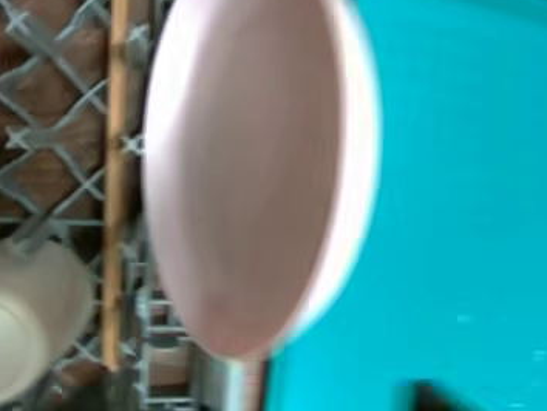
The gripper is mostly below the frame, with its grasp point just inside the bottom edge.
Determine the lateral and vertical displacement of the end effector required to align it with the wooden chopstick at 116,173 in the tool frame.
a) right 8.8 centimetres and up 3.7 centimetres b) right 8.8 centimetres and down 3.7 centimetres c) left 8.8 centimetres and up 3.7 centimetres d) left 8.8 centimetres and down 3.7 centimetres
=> d) left 8.8 centimetres and down 3.7 centimetres
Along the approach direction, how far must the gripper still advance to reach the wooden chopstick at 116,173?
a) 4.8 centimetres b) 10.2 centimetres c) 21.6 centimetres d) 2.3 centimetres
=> c) 21.6 centimetres
